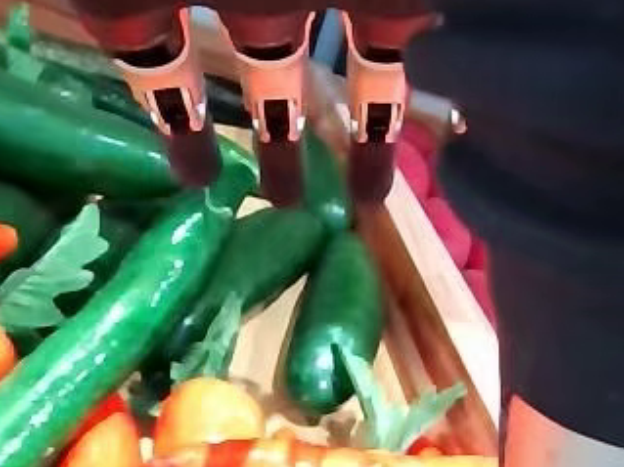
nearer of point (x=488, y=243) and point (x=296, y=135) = Point (x=488, y=243).
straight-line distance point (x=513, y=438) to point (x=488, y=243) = 0.026 meters.
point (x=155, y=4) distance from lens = 0.101 meters.
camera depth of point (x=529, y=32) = 0.052 meters.
